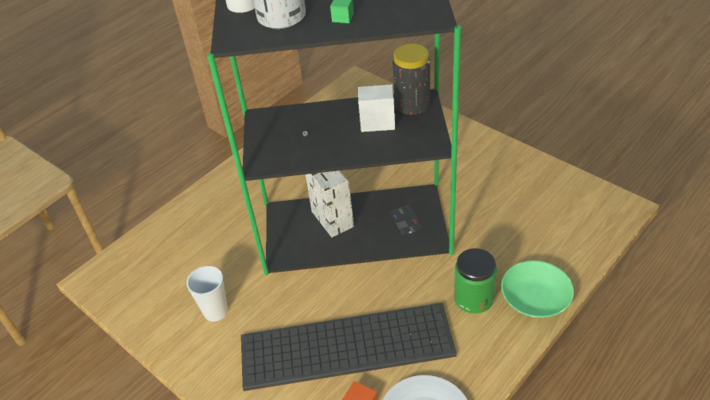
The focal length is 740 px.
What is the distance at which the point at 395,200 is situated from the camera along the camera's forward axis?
180.8cm

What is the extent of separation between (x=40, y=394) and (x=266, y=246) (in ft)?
3.777

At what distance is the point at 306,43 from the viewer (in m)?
1.264

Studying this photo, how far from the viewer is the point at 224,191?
188.7 cm

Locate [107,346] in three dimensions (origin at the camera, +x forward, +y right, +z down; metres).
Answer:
(2.488, -0.835, 0.492)

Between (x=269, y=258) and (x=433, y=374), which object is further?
(x=269, y=258)

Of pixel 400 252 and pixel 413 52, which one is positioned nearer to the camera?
pixel 413 52

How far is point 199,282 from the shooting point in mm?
1586

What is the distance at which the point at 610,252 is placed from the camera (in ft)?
5.431

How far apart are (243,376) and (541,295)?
0.649 metres

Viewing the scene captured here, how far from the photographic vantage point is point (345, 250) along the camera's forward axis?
1708 mm

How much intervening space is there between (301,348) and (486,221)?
1.785ft

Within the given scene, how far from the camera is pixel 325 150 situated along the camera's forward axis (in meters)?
1.513

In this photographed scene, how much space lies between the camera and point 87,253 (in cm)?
278.8

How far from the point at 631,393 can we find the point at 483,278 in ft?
3.375

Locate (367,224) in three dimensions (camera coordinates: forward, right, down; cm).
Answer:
(176.0, 2.9, 5.8)

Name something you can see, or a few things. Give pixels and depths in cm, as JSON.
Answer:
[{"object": "cube", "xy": [341, 10], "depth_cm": 128.3}, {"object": "jar", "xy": [474, 280], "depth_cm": 148.8}, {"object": "box", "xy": [330, 201], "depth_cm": 165.8}]

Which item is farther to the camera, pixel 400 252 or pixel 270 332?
pixel 400 252
